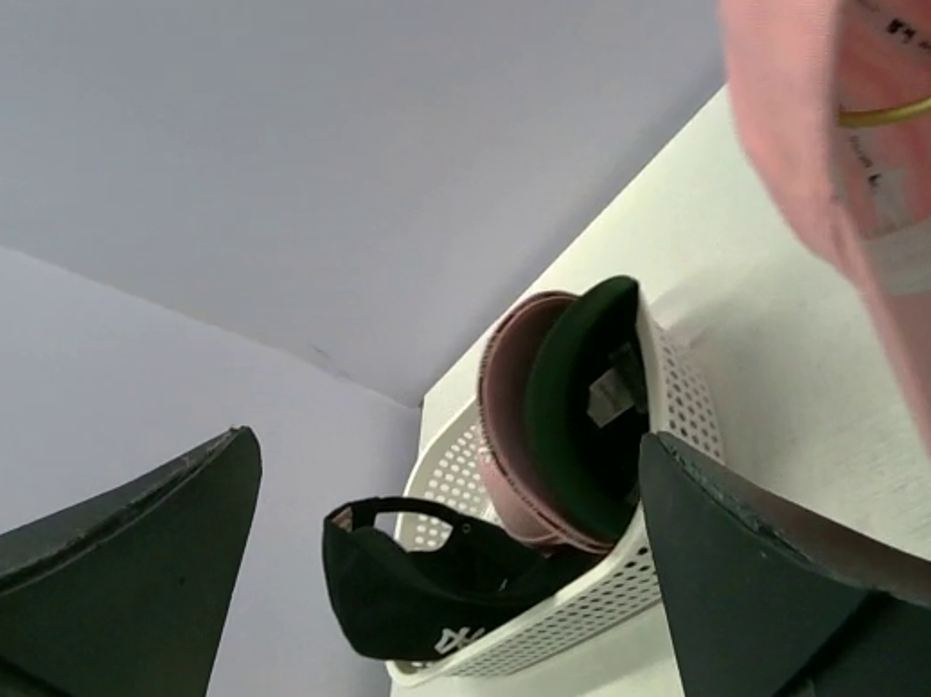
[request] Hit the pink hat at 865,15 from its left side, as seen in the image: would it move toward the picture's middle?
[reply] No.
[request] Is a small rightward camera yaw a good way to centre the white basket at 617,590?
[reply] Yes.
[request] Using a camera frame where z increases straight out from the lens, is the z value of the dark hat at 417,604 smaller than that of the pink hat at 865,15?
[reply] No.
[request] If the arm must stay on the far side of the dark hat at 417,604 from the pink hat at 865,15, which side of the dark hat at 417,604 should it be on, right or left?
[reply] Left.
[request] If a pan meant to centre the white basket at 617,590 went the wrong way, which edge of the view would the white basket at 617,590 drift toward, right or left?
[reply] Right.
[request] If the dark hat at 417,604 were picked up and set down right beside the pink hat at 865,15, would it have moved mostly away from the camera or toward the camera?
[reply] Toward the camera.
